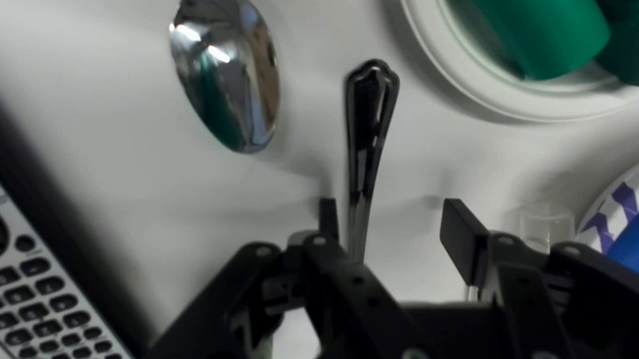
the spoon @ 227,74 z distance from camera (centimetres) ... 12.4
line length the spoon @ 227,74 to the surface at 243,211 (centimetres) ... 7.2
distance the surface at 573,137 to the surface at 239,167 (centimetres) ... 15.9
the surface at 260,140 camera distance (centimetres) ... 14.0
